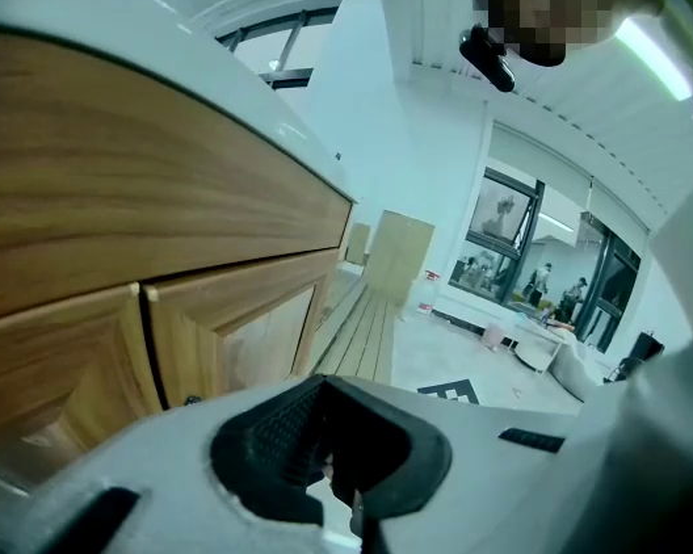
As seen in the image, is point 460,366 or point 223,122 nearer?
point 223,122

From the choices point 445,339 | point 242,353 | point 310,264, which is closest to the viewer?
point 242,353

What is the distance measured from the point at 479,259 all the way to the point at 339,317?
213.3 centimetres

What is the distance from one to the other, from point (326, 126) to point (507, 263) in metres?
2.919

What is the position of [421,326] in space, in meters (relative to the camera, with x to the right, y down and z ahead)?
(0.765, 0.492, 1.933)

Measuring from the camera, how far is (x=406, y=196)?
217.8 cm

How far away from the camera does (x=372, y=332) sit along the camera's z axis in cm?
130.9

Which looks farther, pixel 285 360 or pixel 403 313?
pixel 403 313

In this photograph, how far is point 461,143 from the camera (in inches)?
75.54

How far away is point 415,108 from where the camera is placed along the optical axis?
1932mm

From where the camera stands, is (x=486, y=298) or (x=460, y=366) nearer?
(x=460, y=366)

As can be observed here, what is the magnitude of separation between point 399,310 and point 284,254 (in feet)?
6.352

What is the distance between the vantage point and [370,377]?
884 mm

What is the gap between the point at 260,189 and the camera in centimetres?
10.4

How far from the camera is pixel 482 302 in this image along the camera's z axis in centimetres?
222.8

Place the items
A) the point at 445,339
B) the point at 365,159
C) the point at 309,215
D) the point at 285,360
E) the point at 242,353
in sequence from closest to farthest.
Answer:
the point at 242,353, the point at 309,215, the point at 285,360, the point at 445,339, the point at 365,159

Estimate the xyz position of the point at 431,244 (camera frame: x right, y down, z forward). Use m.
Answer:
(0.979, -0.369, 2.217)

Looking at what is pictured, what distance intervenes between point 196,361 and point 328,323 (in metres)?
0.971

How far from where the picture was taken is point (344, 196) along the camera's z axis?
25.1cm

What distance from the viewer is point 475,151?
6.230 feet

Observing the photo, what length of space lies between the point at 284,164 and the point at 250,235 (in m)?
0.053

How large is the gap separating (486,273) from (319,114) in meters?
2.993

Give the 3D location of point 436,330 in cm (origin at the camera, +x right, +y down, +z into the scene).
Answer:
(93.1, 54.2, 194.6)
